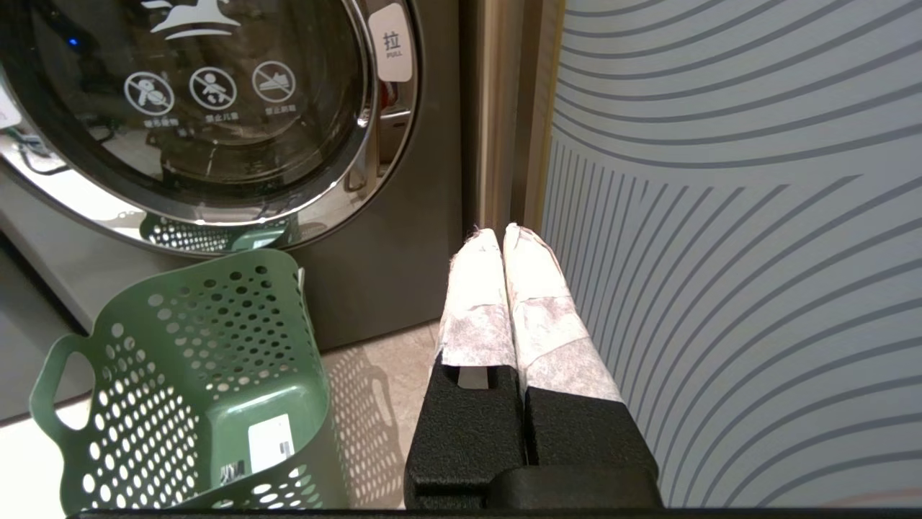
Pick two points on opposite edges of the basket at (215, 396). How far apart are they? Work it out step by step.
Actual span ≈ 41.5 cm
Edges: (47, 435), (324, 371)
Span in pixels = √((324 − 47)² + (435 − 371)²) = 284 px
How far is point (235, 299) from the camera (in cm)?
76.9
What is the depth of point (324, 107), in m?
0.65
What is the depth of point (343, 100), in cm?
65.4
